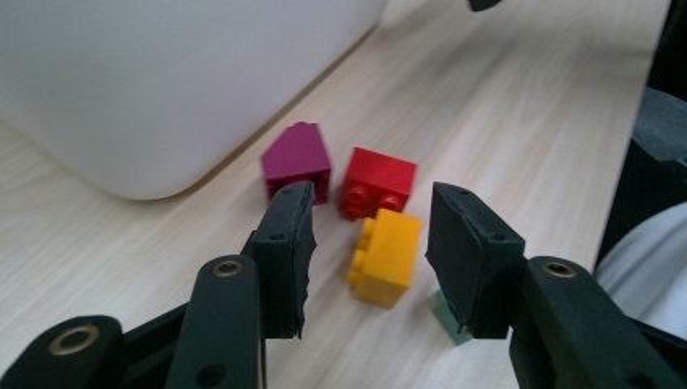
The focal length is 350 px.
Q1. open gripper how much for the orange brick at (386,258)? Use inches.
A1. I'd estimate 1.0 inches.

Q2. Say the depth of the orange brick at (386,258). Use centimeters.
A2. Its depth is about 14.0 centimeters.

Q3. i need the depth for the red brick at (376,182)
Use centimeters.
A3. I'd say 16.0 centimeters.

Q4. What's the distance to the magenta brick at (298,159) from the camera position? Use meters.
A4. Maybe 0.162 meters.

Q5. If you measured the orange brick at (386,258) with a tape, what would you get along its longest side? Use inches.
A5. My estimate is 1.7 inches.

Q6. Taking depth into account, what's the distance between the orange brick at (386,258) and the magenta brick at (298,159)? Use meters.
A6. roughly 0.060 meters

